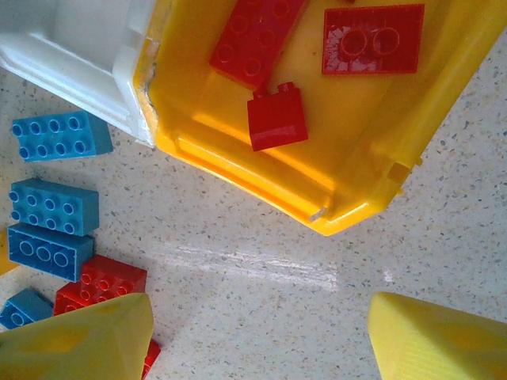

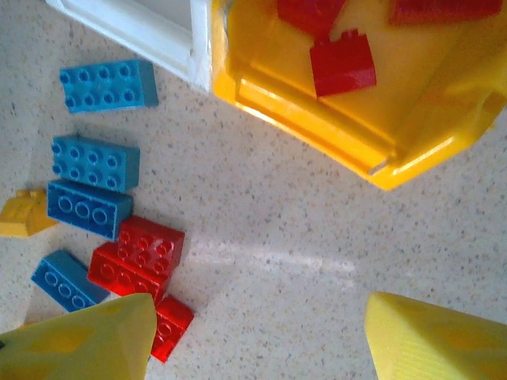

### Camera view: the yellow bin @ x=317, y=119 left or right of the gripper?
right

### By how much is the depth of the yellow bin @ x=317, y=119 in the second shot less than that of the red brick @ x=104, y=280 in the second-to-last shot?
76 mm

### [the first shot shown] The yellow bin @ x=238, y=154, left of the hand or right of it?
left

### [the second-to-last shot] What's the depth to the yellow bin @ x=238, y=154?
175 mm

